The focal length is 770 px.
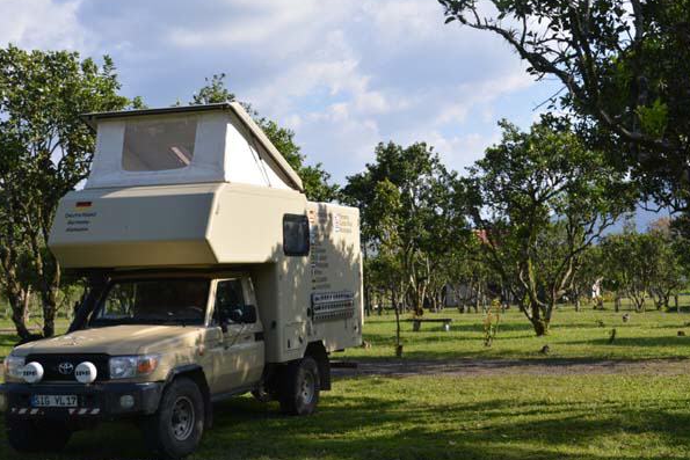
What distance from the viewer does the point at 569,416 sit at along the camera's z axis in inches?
442

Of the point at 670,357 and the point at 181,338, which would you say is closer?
the point at 181,338

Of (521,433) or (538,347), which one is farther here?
(538,347)

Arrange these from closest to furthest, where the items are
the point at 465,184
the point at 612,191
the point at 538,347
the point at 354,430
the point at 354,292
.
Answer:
the point at 354,430
the point at 354,292
the point at 612,191
the point at 538,347
the point at 465,184

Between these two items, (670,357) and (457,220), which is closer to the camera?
(670,357)

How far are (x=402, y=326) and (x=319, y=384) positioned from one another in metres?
27.7

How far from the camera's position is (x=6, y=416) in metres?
9.00

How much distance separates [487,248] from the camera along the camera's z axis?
29.9m

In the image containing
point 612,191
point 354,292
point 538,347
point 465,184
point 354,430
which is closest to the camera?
point 354,430

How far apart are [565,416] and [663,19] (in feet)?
19.6

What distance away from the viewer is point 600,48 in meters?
11.1

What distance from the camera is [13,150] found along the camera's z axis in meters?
21.1

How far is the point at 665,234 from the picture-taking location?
65999 mm

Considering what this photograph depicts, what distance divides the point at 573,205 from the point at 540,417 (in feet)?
57.1

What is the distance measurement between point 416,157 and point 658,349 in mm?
23323

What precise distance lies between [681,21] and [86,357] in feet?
30.4

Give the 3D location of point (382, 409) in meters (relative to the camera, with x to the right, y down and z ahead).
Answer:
(0.61, 2.93, 12.51)

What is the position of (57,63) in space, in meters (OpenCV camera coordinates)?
(-8.26, -4.80, 22.44)

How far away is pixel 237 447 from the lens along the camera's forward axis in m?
9.69

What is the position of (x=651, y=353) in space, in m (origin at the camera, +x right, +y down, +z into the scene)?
(8.42, 3.41, 20.97)

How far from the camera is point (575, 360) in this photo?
1955 centimetres

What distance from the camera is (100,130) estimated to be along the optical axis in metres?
10.9

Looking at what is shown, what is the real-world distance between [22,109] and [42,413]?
1529 centimetres
